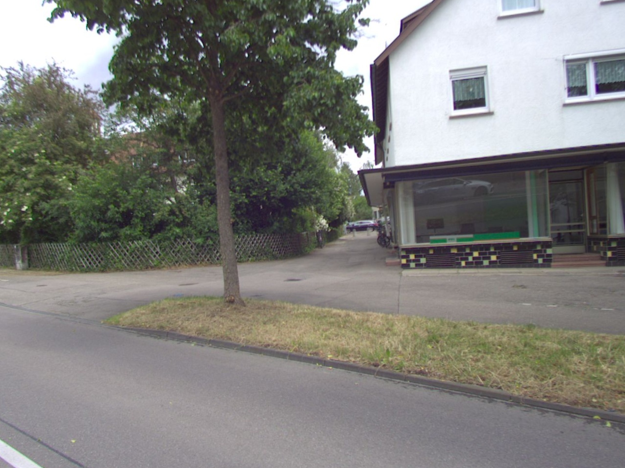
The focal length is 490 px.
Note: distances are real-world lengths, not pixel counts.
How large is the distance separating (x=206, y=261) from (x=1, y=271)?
11.3 m

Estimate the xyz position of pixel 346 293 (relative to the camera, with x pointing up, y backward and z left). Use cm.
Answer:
(-122, -1043, -69)

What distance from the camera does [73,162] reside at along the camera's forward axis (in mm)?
23318

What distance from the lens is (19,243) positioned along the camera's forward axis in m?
23.6

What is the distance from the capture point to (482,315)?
8001 millimetres

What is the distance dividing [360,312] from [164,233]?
508 inches

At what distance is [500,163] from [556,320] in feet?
23.4

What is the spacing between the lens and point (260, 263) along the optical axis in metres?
20.9

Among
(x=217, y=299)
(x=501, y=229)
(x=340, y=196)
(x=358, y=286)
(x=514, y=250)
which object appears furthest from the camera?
(x=340, y=196)

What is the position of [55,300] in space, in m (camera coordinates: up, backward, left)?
(-1.66, -11.95, 6.57)

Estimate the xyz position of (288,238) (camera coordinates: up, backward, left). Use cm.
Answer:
(-22, -2333, 116)

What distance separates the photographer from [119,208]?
63.6 ft

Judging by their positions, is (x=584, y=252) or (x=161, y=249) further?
(x=161, y=249)

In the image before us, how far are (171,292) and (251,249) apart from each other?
898 cm

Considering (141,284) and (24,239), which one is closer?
(141,284)

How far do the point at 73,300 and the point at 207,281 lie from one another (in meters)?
3.85

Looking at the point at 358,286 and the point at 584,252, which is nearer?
the point at 358,286

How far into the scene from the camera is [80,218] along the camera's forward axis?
66.1 ft

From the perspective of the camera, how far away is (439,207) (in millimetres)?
20199

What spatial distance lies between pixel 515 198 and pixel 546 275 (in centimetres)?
826

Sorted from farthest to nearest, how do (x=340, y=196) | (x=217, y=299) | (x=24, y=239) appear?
(x=340, y=196) > (x=24, y=239) > (x=217, y=299)

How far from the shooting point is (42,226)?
20.6 meters

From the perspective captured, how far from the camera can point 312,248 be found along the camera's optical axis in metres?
29.4
